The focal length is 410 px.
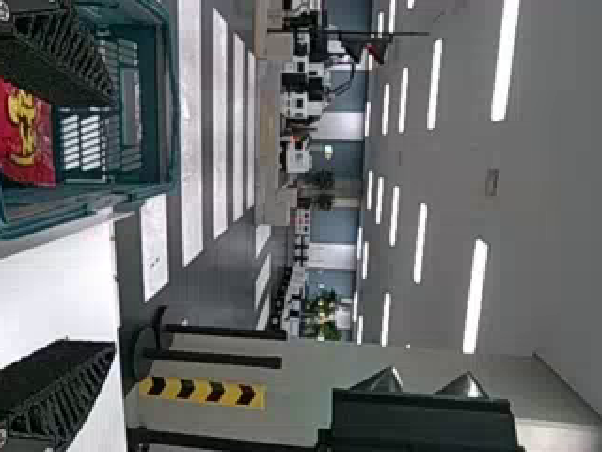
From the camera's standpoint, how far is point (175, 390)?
8.083 ft

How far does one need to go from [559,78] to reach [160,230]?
9.758 ft

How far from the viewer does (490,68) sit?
4.231m

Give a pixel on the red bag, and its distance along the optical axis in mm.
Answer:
(23, 132), 360 mm

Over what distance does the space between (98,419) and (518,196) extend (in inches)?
141.84

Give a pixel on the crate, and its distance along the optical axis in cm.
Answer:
(81, 211), 30.0 cm

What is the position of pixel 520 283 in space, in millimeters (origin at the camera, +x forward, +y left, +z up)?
(3397, -1737, -459)

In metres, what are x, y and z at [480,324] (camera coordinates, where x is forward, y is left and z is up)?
(4.103, -1.728, -0.960)

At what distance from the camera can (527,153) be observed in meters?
3.377

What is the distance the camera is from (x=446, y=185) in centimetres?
542.6

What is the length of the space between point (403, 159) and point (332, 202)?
4536 mm

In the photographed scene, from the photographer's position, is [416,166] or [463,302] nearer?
[463,302]

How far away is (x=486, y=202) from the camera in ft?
13.591

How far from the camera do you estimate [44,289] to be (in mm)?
481

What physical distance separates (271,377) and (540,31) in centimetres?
328.2

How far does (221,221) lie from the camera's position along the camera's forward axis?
4.395 m

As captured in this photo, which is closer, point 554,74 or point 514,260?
point 554,74

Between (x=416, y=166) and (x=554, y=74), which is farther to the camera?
(x=416, y=166)

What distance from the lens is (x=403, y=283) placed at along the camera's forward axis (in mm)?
7531
